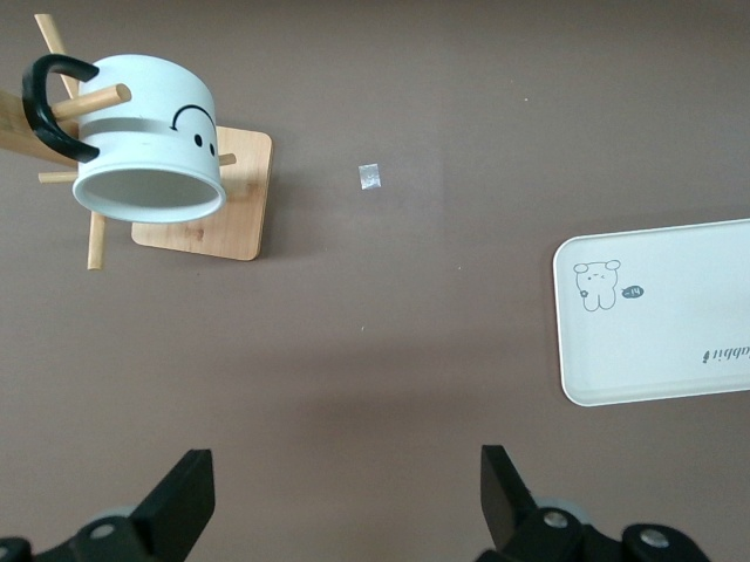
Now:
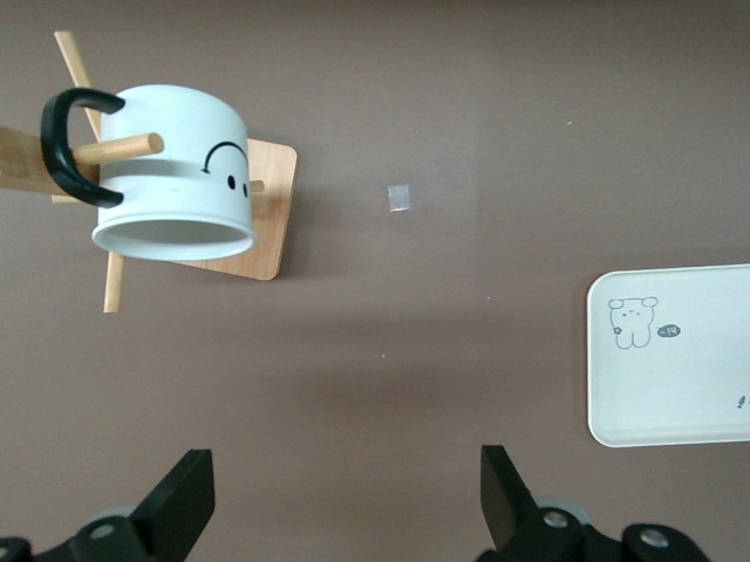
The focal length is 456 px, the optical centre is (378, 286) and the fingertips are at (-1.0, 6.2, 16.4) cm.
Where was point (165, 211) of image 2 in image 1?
[137, 161]
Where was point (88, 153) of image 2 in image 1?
[64, 107]
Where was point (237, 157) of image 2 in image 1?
[203, 120]
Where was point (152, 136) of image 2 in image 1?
[120, 86]
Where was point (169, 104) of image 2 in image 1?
[139, 71]
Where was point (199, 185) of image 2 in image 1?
[168, 140]
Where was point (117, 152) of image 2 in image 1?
[90, 104]
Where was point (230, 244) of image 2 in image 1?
[203, 205]
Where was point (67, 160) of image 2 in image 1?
[47, 117]
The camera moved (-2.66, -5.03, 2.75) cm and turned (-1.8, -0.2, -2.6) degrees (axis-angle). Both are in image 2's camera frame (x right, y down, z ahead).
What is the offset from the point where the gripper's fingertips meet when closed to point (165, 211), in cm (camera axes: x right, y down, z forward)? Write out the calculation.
Same point in image 1: (137, 161)
Lens distortion: small
Without the rotation = (137, 161) rotated by (1.8, 0.2, 2.6) degrees = (143, 135)
Shift in y = 135 − 211 = -76 px
Pixels from centre = 135 − 286 = -151 px
Depth = (focal length × move down − pixels from centre × move ahead) ÷ shift = (456 × (-5.03) − (-151) × 2.75) ÷ (-76) = (-2293.68 − (-415.25)) ÷ (-76) = -1878.43 ÷ (-76) = 24.7 cm
Right of the camera = (x − centre x) × depth ÷ focal length = (165 − 378) × 24.7 ÷ 456 = -11.5 cm
Down from the camera = (y − centre y) × depth ÷ focal length = (211 − 286) × 24.7 ÷ 456 = -4.1 cm
From the fingertips = (right, down, depth) − fingertips = (-11.5, -4.1, 24.7) − (-1.0, 6.2, 16.4) = (-10.5, -10.3, 8.3) cm
Between the fingers? no
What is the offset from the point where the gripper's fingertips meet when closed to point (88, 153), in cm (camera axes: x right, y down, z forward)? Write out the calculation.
Same point in image 1: (64, 107)
Lens distortion: small
Without the rotation = (64, 107) rotated by (1.8, 0.2, 2.6) degrees = (71, 76)
Shift in y = 76 − 153 = -77 px
Pixels from centre = 76 − 286 = -210 px
Depth = (focal length × move down − pixels from centre × move ahead) ÷ shift = (456 × (-5.03) − (-210) × 2.75) ÷ (-77) = (-2293.68 − (-577.5)) ÷ (-77) = -1716.18 ÷ (-77) = 22.3 cm
Right of the camera ≈ -14.4 cm
Down from the camera ≈ -6.5 cm
From the fingertips = (right, down, depth) − fingertips = (-14.4, -6.5, 22.3) − (-1.0, 6.2, 16.4) = (-13.4, -12.7, 5.9) cm
Between the fingers? no
